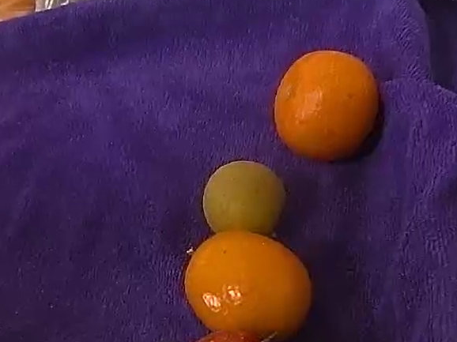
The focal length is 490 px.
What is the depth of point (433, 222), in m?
0.116
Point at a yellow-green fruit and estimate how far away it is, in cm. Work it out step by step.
Pixel: (243, 197)
Opposite edges: (203, 195), (285, 199)
Size in the image = sqrt((285 - 203)**2 + (199 - 195)**2) = 82 px
Real size ~ 2.6 cm
Depth = focal length * real size / size in the image = 490 * 2.6 / 82 = 15.5 cm
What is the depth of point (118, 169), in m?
0.193
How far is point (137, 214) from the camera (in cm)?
17.7
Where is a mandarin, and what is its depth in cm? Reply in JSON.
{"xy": [326, 103], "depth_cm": 15.2}
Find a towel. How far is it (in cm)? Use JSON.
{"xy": [63, 172], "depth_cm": 19.9}
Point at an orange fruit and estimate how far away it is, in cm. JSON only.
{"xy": [249, 287], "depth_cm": 12.6}
